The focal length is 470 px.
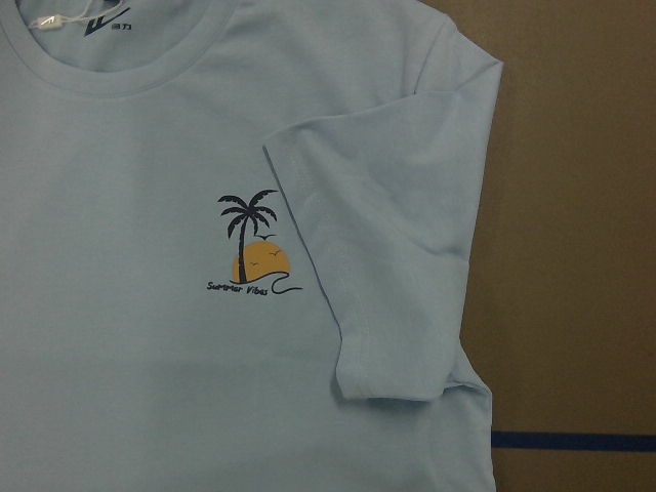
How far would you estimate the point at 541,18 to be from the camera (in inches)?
12.34

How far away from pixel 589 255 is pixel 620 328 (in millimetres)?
47

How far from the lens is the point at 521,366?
291 millimetres

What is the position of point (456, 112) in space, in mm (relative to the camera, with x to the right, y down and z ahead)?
(83, -86, 310)

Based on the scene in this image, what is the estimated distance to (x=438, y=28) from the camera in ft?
1.04

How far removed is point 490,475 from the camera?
28.1 centimetres

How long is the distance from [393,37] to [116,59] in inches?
7.59

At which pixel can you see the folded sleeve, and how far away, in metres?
[390,265], 0.296 metres

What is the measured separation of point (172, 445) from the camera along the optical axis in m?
0.29

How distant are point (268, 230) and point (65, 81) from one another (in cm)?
18.2

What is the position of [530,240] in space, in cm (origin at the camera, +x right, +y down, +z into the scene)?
(12.7, -0.3, 29.8)

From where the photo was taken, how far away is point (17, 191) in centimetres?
32.6

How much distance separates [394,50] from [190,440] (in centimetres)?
28.5

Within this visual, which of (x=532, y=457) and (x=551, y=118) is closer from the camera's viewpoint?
(x=532, y=457)

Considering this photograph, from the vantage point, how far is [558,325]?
0.29 metres

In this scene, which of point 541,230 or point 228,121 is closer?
point 541,230

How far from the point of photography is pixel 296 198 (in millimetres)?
306
